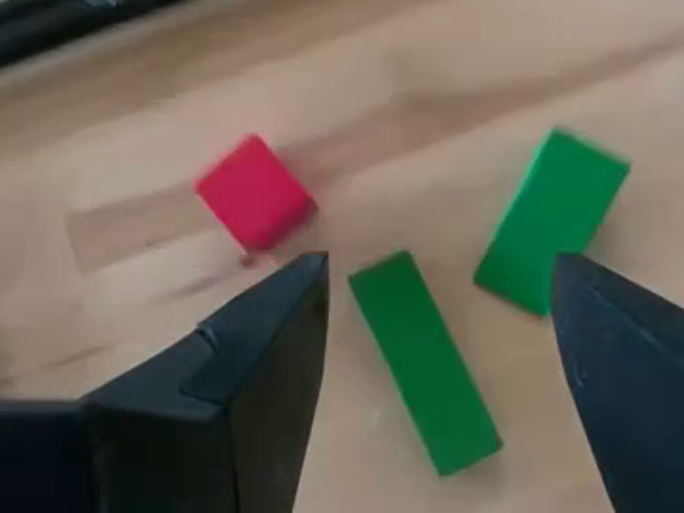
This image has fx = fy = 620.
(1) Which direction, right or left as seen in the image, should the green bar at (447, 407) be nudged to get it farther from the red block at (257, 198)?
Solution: Right.
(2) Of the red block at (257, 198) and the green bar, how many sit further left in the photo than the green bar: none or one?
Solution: One.
